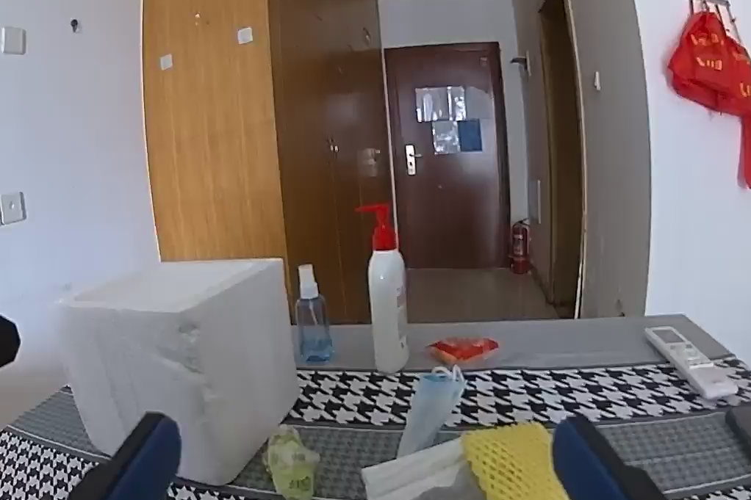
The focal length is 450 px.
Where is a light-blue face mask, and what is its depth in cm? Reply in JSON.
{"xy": [431, 406], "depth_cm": 33.4}
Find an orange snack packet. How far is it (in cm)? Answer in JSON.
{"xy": [464, 351], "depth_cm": 52.8}
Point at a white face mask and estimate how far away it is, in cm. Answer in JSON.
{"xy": [402, 476], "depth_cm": 31.6}
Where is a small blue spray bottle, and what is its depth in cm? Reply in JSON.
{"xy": [314, 318], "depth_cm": 57.0}
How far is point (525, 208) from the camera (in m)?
3.750
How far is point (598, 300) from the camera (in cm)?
182.7
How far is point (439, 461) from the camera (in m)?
0.329
